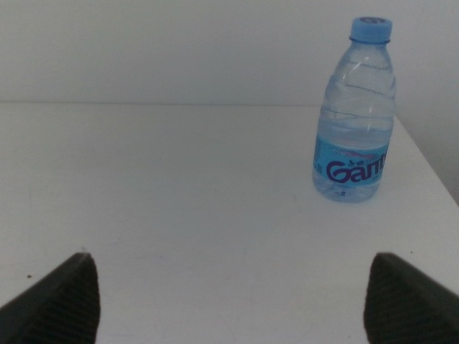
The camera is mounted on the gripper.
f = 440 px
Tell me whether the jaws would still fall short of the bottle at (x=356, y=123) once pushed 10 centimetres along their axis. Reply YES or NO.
YES.
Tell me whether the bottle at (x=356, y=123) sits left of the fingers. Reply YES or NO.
NO.
